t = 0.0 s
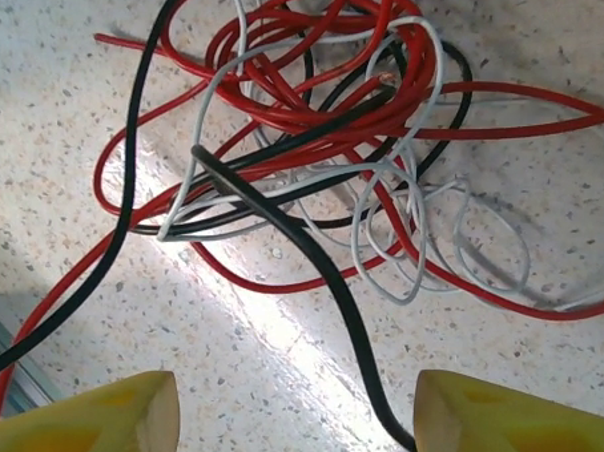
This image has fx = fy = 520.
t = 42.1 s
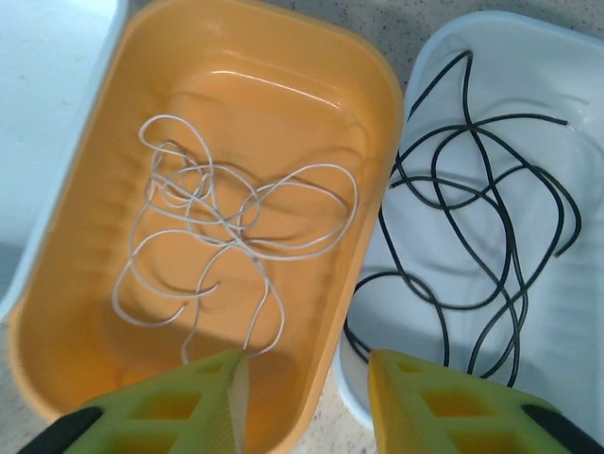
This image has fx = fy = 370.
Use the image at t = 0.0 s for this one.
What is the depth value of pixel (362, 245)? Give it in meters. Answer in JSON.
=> {"estimate_m": 0.204}
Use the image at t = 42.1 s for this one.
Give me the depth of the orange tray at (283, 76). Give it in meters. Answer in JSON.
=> {"estimate_m": 0.250}
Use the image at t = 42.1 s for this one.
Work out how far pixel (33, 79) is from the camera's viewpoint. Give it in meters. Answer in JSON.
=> {"estimate_m": 0.260}
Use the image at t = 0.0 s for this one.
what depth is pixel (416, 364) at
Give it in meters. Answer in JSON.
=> {"estimate_m": 0.209}
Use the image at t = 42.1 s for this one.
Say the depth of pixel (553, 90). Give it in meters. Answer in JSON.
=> {"estimate_m": 0.241}
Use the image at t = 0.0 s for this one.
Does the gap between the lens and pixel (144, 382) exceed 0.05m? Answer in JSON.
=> {"estimate": true}
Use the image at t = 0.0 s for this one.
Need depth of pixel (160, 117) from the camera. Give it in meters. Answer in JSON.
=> {"estimate_m": 0.217}
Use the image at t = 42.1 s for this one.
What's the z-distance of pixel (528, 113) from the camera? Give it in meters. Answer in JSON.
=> {"estimate_m": 0.253}
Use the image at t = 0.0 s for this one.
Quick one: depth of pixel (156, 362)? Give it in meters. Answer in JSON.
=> {"estimate_m": 0.235}
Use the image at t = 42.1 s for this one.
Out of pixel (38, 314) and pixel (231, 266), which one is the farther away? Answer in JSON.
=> {"estimate": "pixel (231, 266)"}
